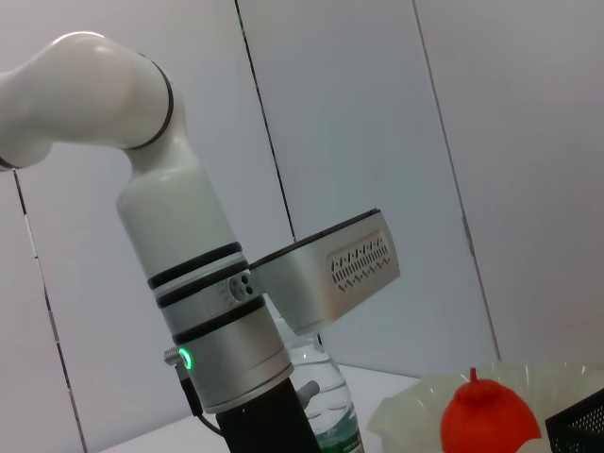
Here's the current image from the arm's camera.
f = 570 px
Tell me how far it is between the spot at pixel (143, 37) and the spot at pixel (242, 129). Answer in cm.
21.1
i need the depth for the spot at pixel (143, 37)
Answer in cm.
92.1
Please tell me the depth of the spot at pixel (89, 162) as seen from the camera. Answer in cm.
87.3
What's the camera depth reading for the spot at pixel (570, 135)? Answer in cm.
53.2
